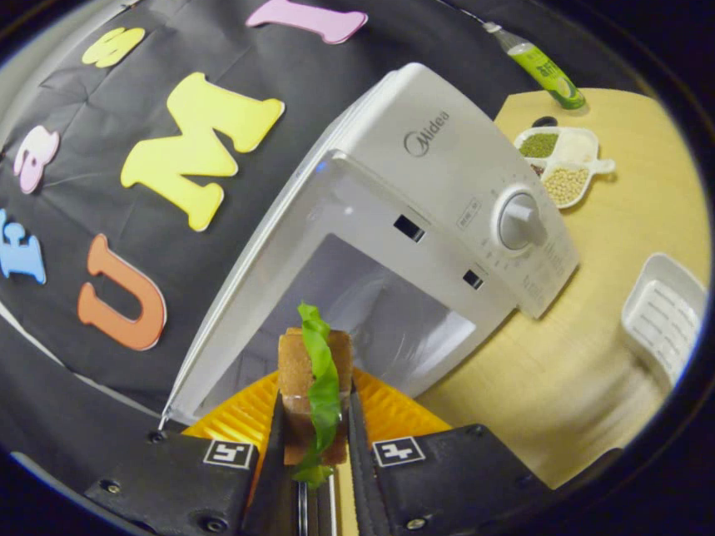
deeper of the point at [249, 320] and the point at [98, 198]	the point at [98, 198]
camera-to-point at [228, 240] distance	55.9cm
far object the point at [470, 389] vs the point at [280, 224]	the point at [470, 389]
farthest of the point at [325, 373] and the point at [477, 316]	the point at [477, 316]
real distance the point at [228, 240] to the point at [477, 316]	53.7cm
